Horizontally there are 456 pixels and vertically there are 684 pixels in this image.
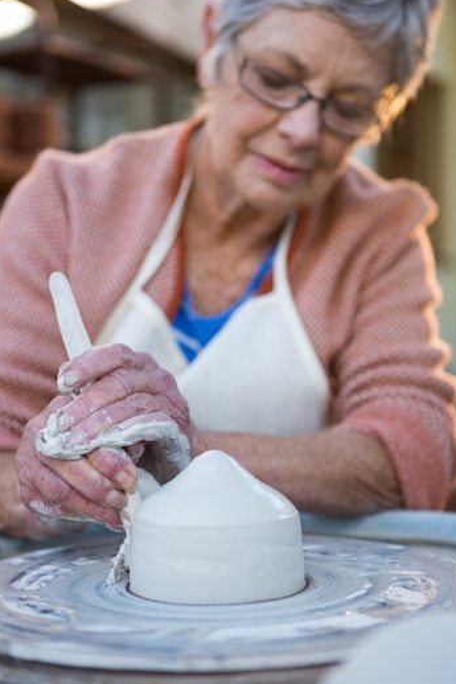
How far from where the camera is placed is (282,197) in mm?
1476

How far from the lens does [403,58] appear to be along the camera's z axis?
4.80ft

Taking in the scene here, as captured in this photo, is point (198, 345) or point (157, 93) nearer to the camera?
point (198, 345)

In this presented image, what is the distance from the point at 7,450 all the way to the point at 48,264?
291 mm

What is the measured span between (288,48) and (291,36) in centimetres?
2

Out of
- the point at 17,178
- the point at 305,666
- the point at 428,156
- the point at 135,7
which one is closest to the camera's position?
the point at 305,666

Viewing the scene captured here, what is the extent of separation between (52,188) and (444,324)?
4702 mm

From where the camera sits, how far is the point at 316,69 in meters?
1.39

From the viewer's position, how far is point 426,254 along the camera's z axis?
164cm

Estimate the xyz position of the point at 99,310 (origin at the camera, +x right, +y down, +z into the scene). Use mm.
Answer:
(-187, -45, 1511)

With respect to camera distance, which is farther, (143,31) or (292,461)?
(143,31)

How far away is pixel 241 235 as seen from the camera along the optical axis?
5.28 feet

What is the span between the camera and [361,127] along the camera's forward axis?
150cm

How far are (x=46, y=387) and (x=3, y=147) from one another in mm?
2530

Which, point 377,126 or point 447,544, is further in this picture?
point 377,126

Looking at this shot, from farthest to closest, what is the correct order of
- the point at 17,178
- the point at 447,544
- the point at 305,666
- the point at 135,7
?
the point at 17,178, the point at 135,7, the point at 447,544, the point at 305,666

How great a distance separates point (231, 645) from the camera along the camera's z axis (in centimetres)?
76

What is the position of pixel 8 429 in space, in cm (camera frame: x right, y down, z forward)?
(-29, 12, 138)

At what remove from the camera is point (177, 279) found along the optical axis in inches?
60.8

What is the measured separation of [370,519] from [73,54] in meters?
3.81

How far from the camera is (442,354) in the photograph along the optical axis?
1526 mm

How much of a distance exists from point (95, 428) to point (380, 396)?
23.8 inches

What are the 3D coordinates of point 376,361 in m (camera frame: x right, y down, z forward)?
(0.21, 0.03, 1.49)
